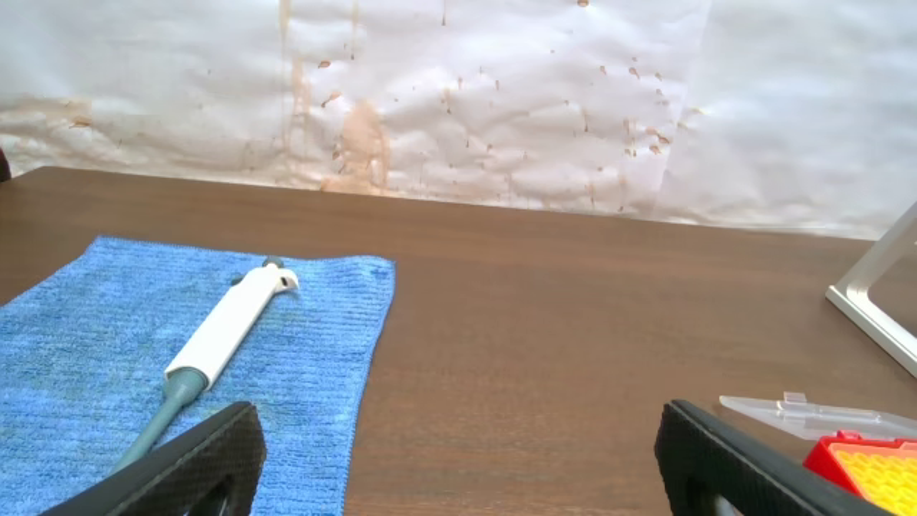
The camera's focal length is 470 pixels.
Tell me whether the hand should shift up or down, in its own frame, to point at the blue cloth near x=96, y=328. The gripper should go down.
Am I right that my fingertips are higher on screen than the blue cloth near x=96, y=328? No.
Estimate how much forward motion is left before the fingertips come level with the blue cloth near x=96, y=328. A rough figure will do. It's 20 centimetres.
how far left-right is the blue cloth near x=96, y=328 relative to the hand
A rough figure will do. That's 28 centimetres to the left.
